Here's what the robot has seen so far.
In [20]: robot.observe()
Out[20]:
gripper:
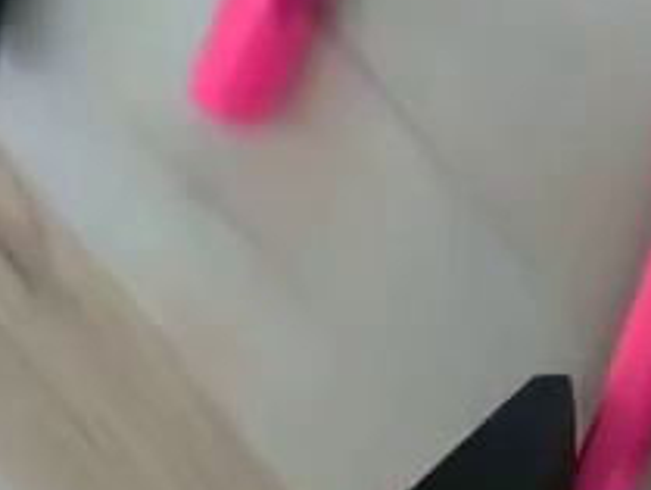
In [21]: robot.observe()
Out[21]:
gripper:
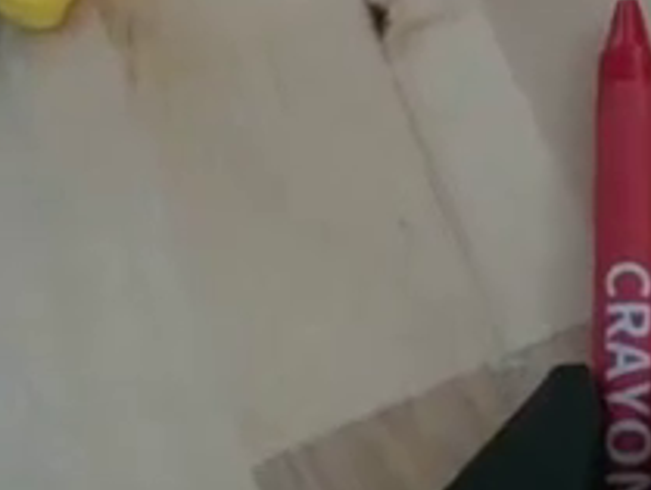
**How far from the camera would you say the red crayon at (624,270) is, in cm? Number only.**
7.9

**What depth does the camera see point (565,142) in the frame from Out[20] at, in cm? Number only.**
8.7

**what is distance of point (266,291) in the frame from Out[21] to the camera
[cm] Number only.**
8.6

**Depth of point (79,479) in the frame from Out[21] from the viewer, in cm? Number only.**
8.5

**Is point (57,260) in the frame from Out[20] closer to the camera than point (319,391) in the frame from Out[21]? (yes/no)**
No.

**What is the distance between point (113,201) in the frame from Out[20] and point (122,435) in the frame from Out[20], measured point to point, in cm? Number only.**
2.6

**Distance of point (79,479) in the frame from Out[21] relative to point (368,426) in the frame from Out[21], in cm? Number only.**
2.3

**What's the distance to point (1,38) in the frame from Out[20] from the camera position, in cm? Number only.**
10.9

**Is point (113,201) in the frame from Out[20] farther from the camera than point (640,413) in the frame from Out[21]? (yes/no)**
Yes.

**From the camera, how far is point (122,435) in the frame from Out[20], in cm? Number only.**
11.6

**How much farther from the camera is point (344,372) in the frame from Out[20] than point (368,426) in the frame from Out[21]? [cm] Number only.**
2.1

